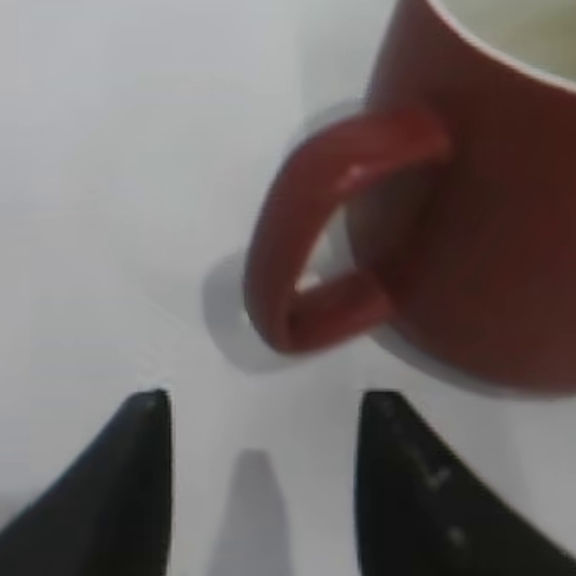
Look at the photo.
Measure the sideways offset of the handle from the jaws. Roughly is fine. right: 20 millimetres
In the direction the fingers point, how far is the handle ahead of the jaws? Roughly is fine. 45 millimetres
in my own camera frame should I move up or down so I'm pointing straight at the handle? up
